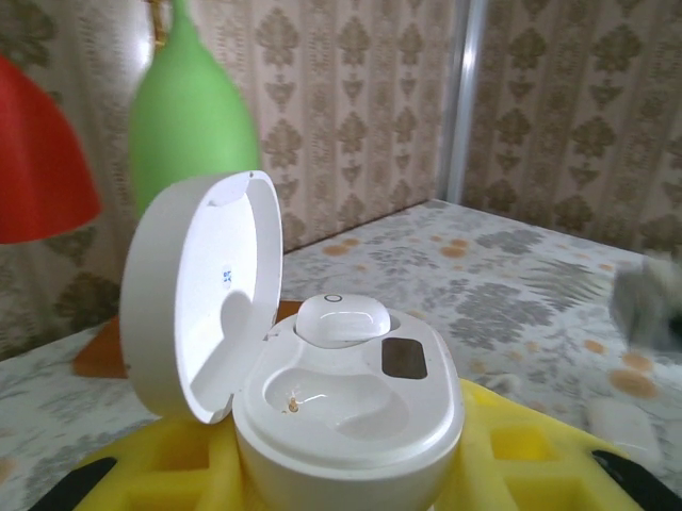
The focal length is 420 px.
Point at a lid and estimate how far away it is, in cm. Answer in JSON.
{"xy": [197, 303], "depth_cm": 8.0}
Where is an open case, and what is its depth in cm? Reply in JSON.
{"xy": [352, 421], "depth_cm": 6.6}
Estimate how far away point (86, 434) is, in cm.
32.6
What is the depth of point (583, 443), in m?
0.06
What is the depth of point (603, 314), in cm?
49.4
